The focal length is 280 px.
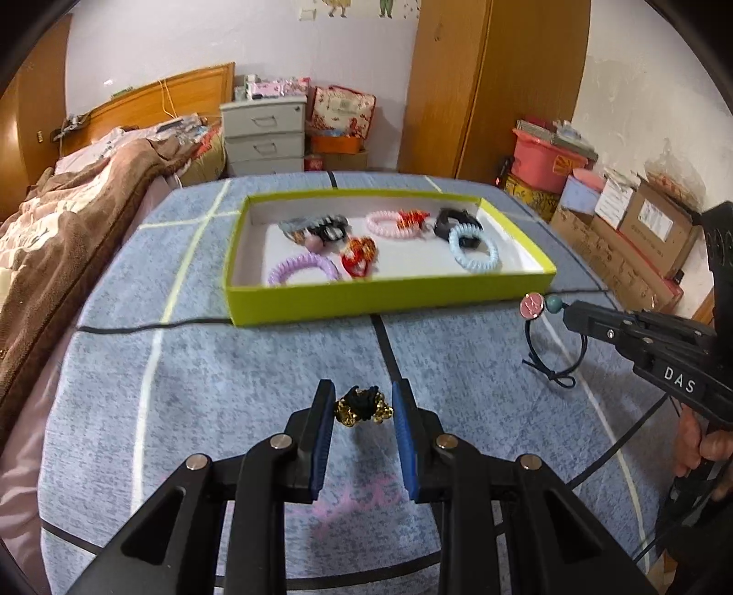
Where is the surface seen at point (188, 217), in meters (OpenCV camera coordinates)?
(-0.208, -0.118, 0.277)

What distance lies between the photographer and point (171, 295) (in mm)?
189

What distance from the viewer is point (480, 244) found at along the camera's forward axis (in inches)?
11.20

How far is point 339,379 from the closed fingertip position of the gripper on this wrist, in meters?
0.033

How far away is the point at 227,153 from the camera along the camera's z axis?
41.50 inches

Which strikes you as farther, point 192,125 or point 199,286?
point 192,125

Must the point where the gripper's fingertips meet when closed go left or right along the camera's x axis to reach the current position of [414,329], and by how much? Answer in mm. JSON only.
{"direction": "right", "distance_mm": 36}

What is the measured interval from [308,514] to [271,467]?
0.225 feet

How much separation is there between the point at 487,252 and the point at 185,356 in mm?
292

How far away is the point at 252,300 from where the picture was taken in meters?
0.162

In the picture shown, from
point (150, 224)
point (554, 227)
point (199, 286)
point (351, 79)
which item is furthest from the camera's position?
point (351, 79)

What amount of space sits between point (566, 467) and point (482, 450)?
66 mm

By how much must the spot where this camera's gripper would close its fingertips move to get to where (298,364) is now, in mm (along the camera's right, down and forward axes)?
(-38, -6, 34)

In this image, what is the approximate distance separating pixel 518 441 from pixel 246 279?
0.727 feet

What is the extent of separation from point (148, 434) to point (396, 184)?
1.315ft

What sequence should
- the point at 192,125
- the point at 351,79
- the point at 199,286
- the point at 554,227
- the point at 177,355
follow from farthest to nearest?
the point at 351,79, the point at 192,125, the point at 554,227, the point at 199,286, the point at 177,355

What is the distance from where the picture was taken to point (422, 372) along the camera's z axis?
169mm

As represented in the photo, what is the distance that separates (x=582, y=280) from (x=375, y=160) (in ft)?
5.637

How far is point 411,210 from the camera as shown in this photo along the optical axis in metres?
0.303

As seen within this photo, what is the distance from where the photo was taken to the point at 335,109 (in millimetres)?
1250

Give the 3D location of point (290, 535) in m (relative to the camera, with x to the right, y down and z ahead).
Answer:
(-0.033, 0.101, 0.097)

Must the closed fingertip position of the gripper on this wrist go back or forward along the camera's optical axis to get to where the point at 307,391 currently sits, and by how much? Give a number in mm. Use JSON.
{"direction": "forward", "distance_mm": 22}

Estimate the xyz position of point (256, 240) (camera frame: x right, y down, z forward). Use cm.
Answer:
(-10.0, -7.2, 24.8)

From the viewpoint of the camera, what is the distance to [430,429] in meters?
0.084

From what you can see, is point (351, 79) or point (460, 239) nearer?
point (460, 239)

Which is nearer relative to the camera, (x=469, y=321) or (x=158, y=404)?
(x=158, y=404)

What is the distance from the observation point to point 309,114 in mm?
1254
